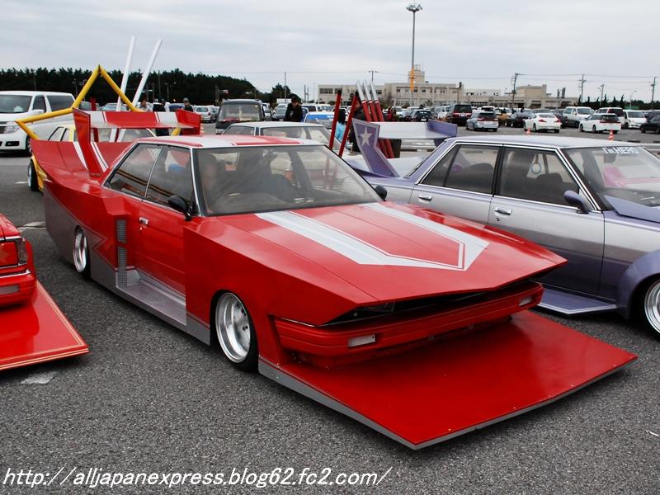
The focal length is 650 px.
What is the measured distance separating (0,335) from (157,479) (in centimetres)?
194

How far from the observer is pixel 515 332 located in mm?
4320

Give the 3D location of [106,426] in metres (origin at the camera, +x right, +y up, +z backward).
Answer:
(-1.15, -0.93, -3.36)

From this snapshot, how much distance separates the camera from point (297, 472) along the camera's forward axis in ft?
9.67

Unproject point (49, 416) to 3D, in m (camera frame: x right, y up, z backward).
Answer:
(-1.50, -0.90, -3.48)

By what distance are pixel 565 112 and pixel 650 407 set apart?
5275 cm

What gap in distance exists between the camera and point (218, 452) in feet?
10.2

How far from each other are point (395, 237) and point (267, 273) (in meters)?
0.94

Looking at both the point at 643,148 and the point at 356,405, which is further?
the point at 643,148

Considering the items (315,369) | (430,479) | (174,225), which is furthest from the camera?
(174,225)

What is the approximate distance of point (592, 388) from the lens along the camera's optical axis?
3.83 m

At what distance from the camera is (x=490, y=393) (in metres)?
3.45

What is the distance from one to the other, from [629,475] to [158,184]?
12.4ft

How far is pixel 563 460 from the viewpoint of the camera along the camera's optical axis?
3041 millimetres

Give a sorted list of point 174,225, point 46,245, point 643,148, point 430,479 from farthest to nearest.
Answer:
point 46,245, point 643,148, point 174,225, point 430,479

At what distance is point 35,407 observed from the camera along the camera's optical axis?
3.58 metres

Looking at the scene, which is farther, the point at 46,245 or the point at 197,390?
the point at 46,245

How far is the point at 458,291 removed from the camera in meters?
3.42

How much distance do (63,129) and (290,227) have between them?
8.04 metres

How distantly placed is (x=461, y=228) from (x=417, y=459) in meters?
1.94

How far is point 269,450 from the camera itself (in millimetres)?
3139

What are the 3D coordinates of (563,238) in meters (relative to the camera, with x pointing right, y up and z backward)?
(1.85, 0.08, -5.16)
